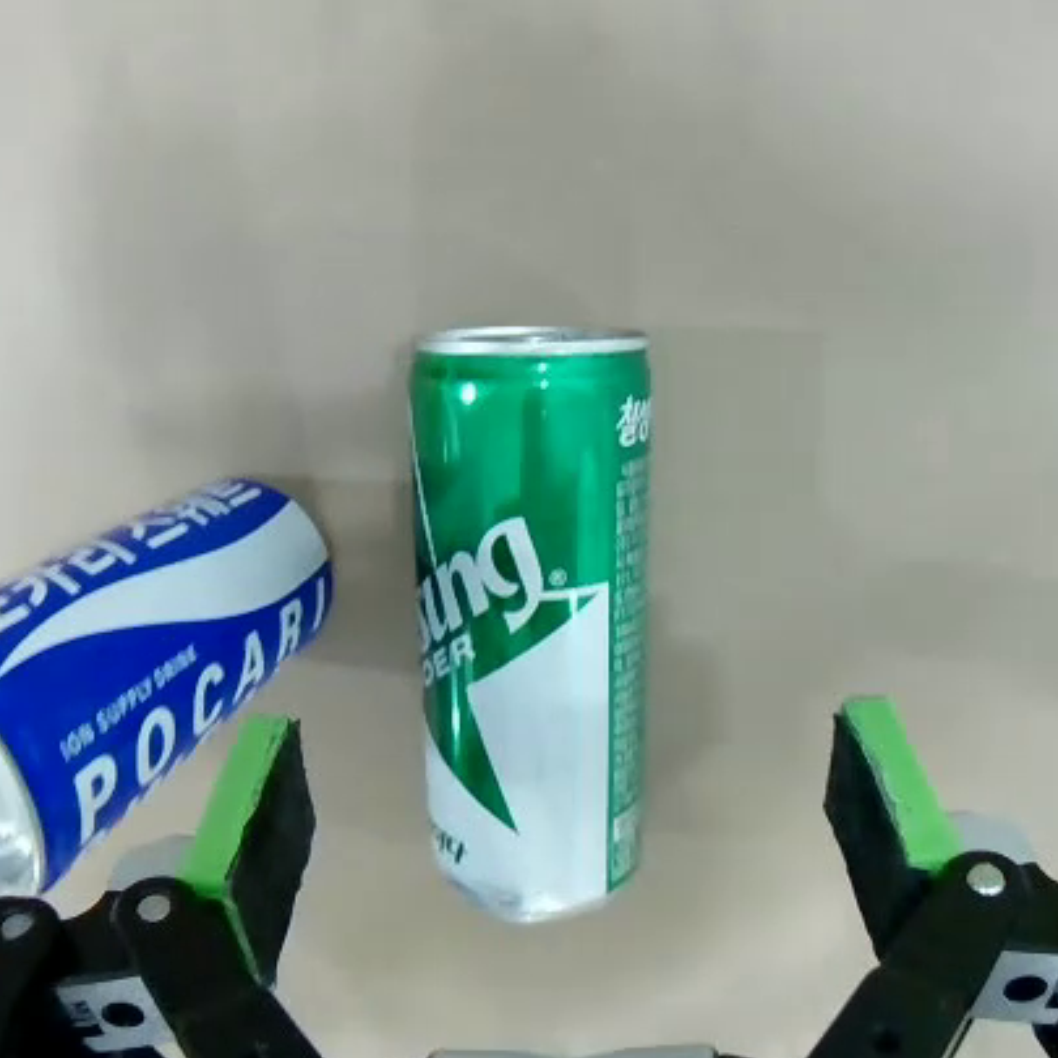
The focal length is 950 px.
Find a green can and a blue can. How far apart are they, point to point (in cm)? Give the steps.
Green can: at (529, 414), depth ~ 18.1 cm
Blue can: at (1, 727), depth ~ 12.5 cm
Gap in the image plane ~ 9.4 cm
Depth gap = 18.1 - 12.5 = 5.6 cm
Total distance = sqrt(gap in the image plane**2 + depth gap**2) = sqrt(9.4**2 + 5.6**2) = 10.9 cm
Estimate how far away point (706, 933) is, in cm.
25.5
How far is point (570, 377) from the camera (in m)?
0.181
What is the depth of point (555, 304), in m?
0.226
